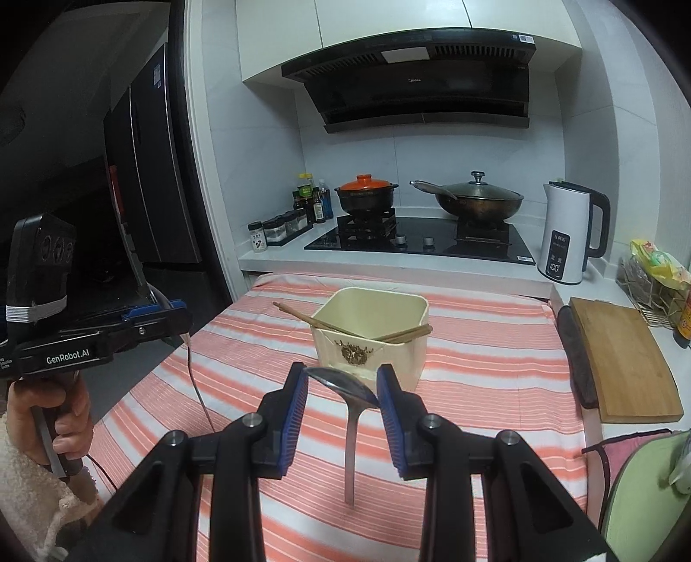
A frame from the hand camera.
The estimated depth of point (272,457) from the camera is 65 mm.
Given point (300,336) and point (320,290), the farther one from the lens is point (320,290).
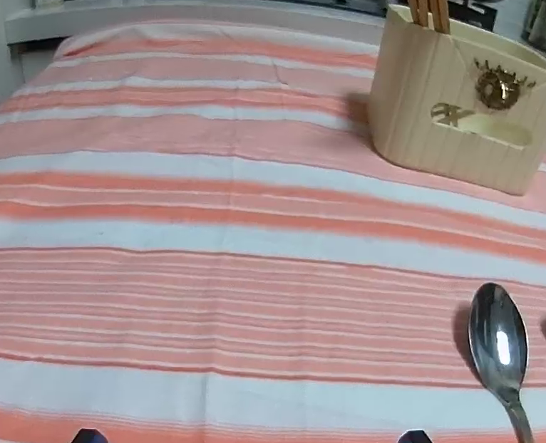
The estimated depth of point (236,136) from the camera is 374 mm.
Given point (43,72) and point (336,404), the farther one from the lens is point (43,72).
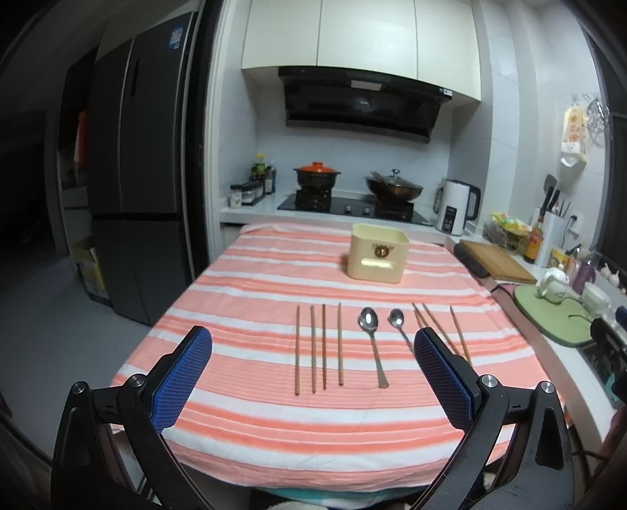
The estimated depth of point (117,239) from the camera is 1093 mm.
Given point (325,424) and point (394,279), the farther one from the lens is point (394,279).
